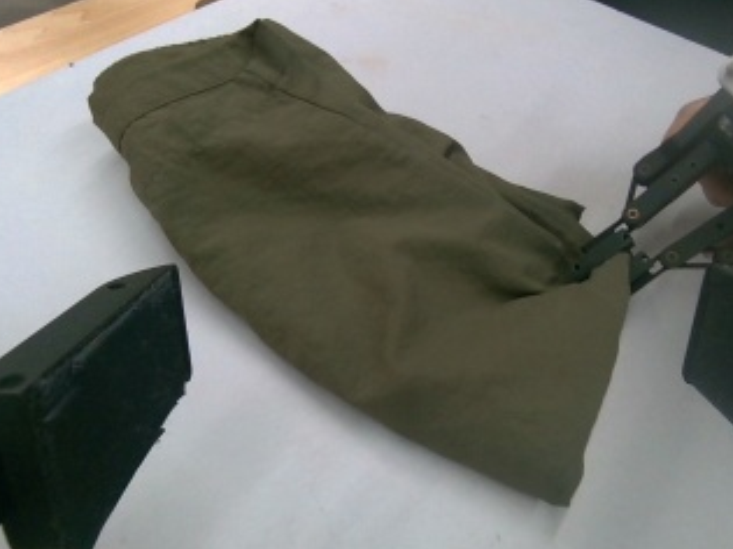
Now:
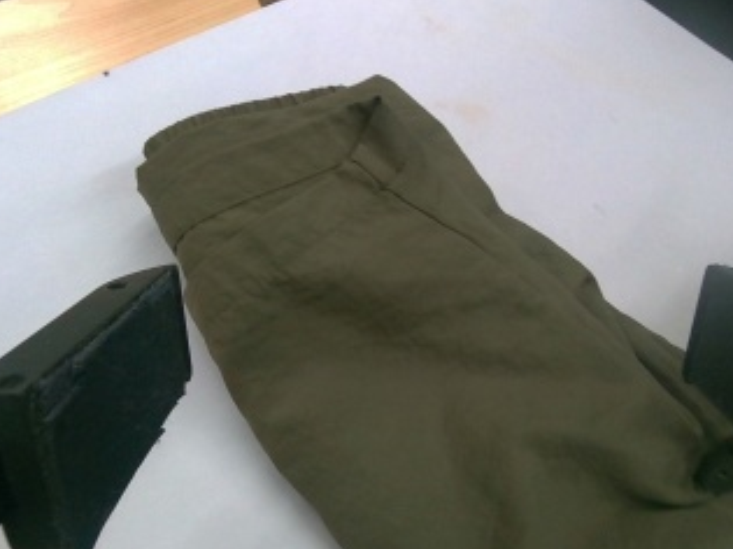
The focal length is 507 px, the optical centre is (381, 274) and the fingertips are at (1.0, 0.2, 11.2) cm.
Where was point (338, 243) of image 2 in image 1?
[241, 128]
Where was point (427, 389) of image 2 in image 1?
[321, 225]
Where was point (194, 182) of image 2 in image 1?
[127, 95]
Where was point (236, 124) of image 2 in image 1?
[157, 55]
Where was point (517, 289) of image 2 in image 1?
[385, 146]
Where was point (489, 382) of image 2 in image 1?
[371, 215]
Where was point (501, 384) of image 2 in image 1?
[380, 216]
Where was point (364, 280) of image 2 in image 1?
[259, 146]
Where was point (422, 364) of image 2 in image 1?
[316, 208]
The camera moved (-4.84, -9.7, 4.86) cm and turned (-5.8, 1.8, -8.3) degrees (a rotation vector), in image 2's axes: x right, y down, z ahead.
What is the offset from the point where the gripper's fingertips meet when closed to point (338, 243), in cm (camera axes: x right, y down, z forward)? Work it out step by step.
Same point in image 1: (241, 128)
Lens distortion: small
Without the rotation = (241, 128) rotated by (5.8, -1.8, 8.3) degrees = (246, 48)
Disparity in y = 48 - 243 = -195 px
Pixels from centre = 48 - 274 = -226 px
Depth = (focal length * move down - pixels from centre * move ahead) / disparity = (507 * (-9.7) - (-226) * 4.86) / (-195) = (-4917.9 - (-1098.36)) / (-195) = -3819.54 / (-195) = 19.6 cm
Right of the camera = (x - centre x) * depth / focal length = (338 - 381) * 19.6 / 507 = -1.7 cm
Down from the camera = (y - centre y) * depth / focal length = (243 - 274) * 19.6 / 507 = -1.2 cm
Offset = (right, down, depth) - fingertips = (-1.7, -1.2, 19.6) - (1.0, 0.2, 11.2) = (-2.7, -1.4, 8.4) cm
Would closing now pinch that exact spot? no
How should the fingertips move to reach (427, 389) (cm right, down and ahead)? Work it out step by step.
Same point in image 1: (321, 225)
Lens distortion: small
Without the rotation = (321, 225) rotated by (5.8, -1.8, 8.3) degrees = (315, 163)
Disparity in y = 163 - 389 = -226 px
Pixels from centre = 163 - 274 = -111 px
Depth = (focal length * move down - pixels from centre * move ahead) / disparity = (507 * (-9.7) - (-111) * 4.86) / (-226) = (-4917.9 - (-539.46)) / (-226) = -4378.44 / (-226) = 19.4 cm
Right of the camera = (x - centre x) * depth / focal length = (427 - 381) * 19.4 / 507 = 1.8 cm
Down from the camera = (y - centre y) * depth / focal length = (389 - 274) * 19.4 / 507 = 4.4 cm
Offset = (right, down, depth) - fingertips = (1.8, 4.4, 19.4) - (1.0, 0.2, 11.2) = (0.8, 4.2, 8.2) cm
Would closing now pinch that exact spot? no
